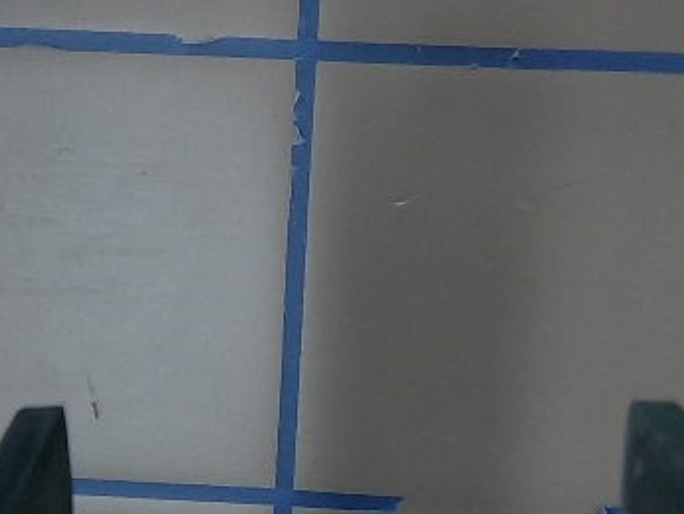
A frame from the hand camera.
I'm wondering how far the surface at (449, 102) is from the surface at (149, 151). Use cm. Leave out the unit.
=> 14.9
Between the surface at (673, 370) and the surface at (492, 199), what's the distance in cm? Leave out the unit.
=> 13.0
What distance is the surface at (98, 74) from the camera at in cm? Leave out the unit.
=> 44.3
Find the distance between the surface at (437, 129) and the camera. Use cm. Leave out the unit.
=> 45.5
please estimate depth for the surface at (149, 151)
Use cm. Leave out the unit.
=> 45.4
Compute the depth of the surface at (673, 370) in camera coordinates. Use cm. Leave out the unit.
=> 49.1
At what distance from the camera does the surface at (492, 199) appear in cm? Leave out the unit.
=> 46.5
